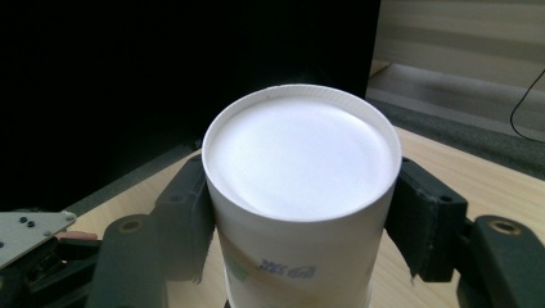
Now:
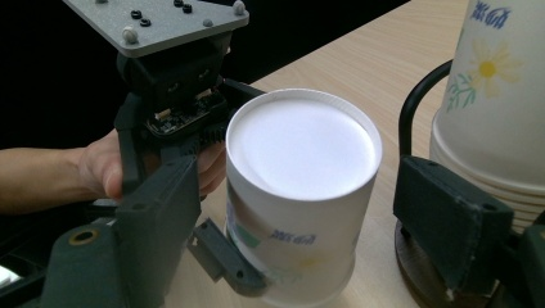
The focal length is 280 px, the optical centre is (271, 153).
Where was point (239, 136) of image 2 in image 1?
moved
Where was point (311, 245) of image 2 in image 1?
moved
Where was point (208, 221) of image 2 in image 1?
moved
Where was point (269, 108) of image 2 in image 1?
moved
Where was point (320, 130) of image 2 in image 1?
moved
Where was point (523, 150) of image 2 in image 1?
out of view
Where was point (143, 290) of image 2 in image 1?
on the gripper
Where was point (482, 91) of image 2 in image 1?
out of view
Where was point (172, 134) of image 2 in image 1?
out of view
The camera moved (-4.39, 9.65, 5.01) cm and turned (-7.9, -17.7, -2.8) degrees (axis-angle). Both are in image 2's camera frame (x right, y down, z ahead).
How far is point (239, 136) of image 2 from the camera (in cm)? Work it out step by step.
Same point in image 1: it moved, so can't triangulate
Depth ~ 9.9 cm
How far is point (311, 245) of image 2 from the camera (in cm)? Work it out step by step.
Same point in image 1: it moved, so can't triangulate
Depth ~ 9.6 cm
